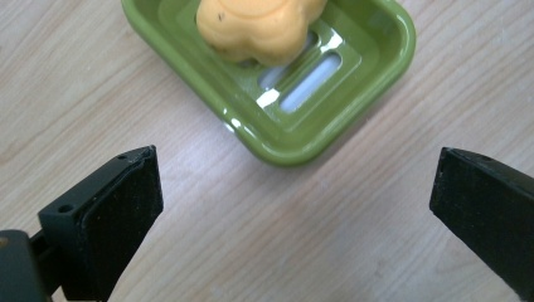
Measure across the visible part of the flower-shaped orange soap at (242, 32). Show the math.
Real size ≈ 4.6 cm
Edges: (200, 32), (305, 32)
Size in pixels = 305 - 200 = 105 px
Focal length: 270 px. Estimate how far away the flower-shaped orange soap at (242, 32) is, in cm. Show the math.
Depth = focal length × real size / size in pixels = 270 × 4.6 / 105 = 11.8 cm
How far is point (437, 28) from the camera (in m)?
0.153
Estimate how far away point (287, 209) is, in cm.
15.6
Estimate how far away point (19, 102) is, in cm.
17.5
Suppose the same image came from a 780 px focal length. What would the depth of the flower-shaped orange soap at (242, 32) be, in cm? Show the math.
Depth = focal length × real size / size in pixels = 780 × 4.6 / 105 = 34.2 cm
